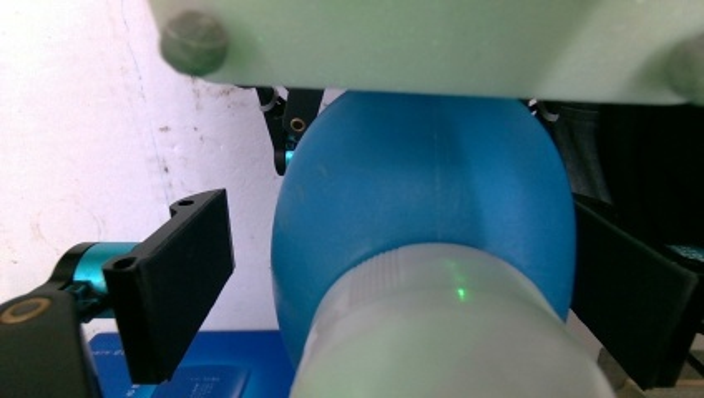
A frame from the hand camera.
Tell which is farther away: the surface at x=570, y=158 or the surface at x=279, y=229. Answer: surface at x=570, y=158
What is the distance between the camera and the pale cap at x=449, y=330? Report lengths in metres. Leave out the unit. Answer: 0.043
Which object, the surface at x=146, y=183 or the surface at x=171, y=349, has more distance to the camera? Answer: surface at x=146, y=183
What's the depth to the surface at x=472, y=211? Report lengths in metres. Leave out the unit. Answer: 0.060
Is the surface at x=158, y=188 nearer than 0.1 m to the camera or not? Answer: No
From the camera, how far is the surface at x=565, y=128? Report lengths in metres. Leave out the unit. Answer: 0.365
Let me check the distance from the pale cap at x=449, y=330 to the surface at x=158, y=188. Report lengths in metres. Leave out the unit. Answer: 0.295
